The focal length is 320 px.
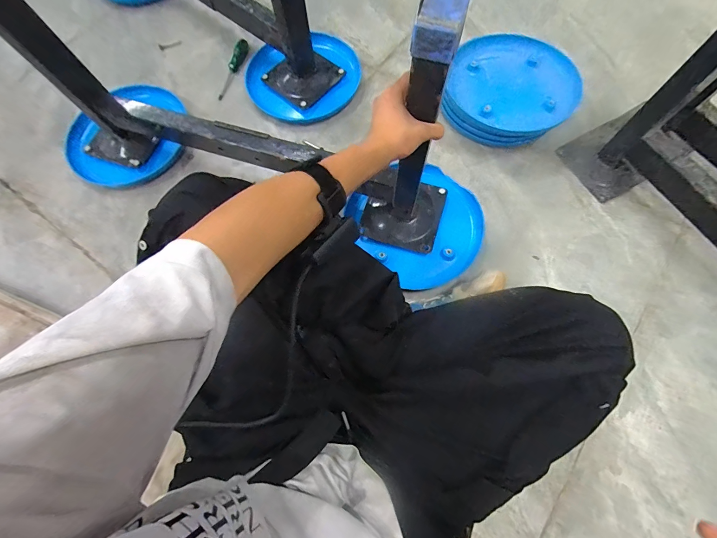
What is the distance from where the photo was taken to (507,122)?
704mm

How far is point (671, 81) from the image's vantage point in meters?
0.535

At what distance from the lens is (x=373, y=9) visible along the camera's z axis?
3.096 ft

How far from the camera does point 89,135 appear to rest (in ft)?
2.596

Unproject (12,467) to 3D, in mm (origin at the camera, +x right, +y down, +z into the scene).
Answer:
(-141, 81, 132)

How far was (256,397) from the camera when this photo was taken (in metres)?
0.378

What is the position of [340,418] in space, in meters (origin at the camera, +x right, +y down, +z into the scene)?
(-0.022, 0.183, 0.395)

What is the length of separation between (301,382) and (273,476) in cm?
10.8

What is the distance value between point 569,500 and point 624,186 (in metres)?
0.645

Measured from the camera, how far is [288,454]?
38.2 cm

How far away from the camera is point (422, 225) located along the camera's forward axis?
680mm

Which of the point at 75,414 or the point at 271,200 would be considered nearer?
the point at 75,414

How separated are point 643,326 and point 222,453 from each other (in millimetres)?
765

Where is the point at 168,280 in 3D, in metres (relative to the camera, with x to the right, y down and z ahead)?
(-0.122, 0.008, 0.208)

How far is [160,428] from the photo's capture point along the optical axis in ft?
0.679

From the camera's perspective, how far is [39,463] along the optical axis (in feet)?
0.457

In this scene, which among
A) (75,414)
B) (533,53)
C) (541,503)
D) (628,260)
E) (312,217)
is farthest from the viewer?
(533,53)

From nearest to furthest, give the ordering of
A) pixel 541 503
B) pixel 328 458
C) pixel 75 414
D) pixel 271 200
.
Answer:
1. pixel 75 414
2. pixel 271 200
3. pixel 328 458
4. pixel 541 503

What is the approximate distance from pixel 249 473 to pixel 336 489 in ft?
0.335

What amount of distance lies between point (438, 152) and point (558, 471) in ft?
2.225

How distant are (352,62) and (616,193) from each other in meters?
0.703

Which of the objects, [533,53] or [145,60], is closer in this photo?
[533,53]

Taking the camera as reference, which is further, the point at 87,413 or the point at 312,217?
the point at 312,217
